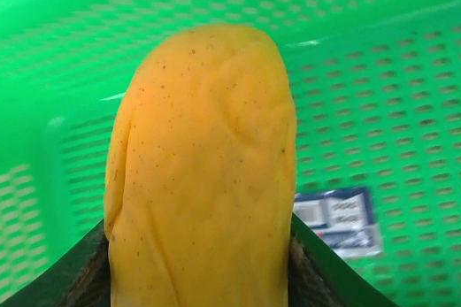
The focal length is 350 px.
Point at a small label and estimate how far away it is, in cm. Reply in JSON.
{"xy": [341, 217], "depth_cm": 17.2}
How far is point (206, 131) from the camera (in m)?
0.080
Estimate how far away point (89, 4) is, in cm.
12.0
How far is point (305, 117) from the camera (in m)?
0.177
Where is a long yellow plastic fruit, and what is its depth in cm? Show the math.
Position in the image: (201, 165)
Opposite edges: (107, 174), (295, 174)
Span in the image = 295 - 107 = 188 px
Real span ≈ 4.6 cm
Distance from the camera = focal length · real span / span in the image = 350 · 4.6 / 188 = 8.6 cm
